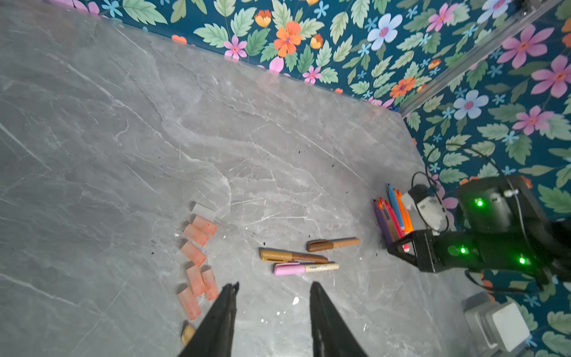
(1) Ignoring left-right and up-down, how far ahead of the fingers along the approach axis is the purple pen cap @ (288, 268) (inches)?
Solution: Looks like 6.9 in.
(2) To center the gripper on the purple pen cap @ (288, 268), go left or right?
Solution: I'd say right.
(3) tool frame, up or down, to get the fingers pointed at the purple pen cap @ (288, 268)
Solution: It's down.
